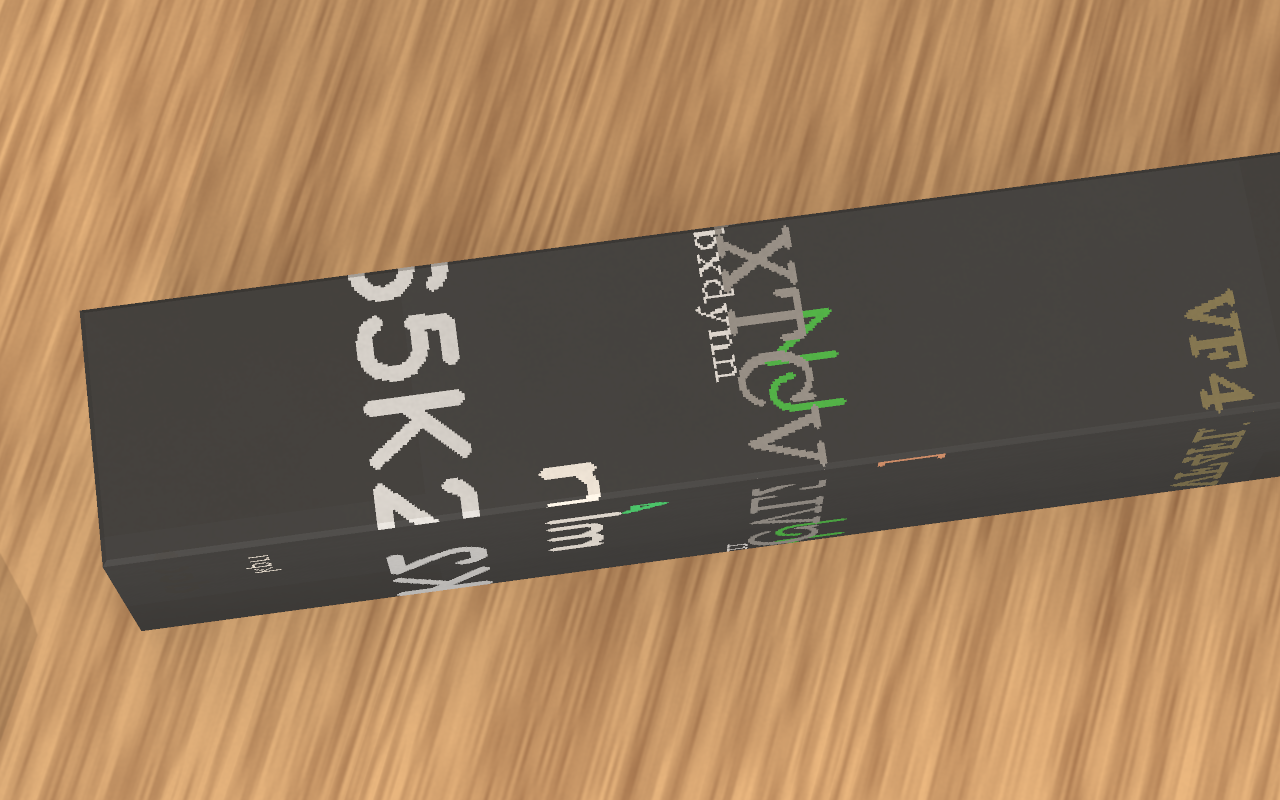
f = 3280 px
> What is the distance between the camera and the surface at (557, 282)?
The camera sees the surface at (557, 282) at a depth of 0.513 m.
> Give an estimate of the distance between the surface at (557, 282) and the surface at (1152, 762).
In the real scene, the surface at (557, 282) and the surface at (1152, 762) are separated by 0.124 m, point to point.
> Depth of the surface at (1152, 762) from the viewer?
Along the camera's viewing axis, the surface at (1152, 762) is 0.529 m out.
